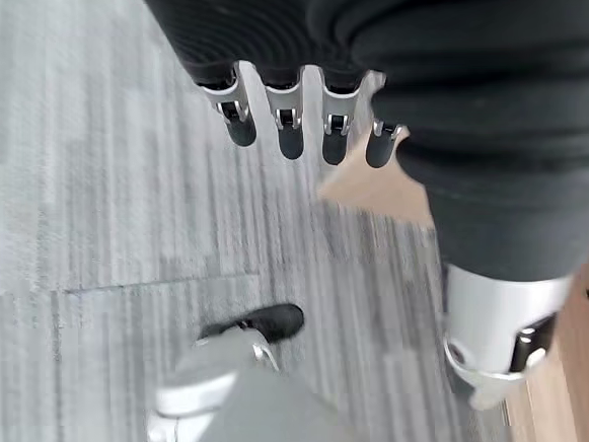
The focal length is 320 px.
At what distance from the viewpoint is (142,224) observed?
1.876 ft

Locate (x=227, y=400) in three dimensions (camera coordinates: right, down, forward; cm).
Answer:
(-4.7, 12.8, 22.5)

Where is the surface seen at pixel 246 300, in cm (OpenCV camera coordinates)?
(-8.6, 14.6, 58.1)

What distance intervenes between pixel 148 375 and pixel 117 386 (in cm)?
4.7

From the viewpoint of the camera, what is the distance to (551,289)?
0.194ft

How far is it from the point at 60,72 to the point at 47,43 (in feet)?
0.20

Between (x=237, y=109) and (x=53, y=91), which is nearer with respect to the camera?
(x=237, y=109)

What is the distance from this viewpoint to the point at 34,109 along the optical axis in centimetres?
57.6

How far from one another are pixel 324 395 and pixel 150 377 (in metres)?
0.30

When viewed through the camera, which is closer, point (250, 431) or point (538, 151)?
point (538, 151)

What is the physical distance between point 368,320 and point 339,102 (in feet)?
1.81

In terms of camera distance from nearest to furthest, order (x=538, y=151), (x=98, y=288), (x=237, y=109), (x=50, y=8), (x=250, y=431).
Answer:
1. (x=538, y=151)
2. (x=237, y=109)
3. (x=250, y=431)
4. (x=98, y=288)
5. (x=50, y=8)

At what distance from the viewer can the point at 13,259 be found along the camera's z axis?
20.56 inches

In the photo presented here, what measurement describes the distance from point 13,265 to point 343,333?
56.0 cm

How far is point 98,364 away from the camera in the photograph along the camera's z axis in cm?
51.6

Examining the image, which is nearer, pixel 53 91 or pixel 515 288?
pixel 515 288

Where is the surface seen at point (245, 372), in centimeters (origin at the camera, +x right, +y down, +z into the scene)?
(-3.7, 11.8, 24.5)

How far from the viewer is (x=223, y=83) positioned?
0.13 m

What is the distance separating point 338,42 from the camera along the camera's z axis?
65mm

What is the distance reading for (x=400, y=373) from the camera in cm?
61.6

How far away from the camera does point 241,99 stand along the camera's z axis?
14.7 cm

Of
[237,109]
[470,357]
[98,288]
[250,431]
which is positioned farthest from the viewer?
[98,288]

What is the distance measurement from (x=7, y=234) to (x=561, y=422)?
42.10 inches
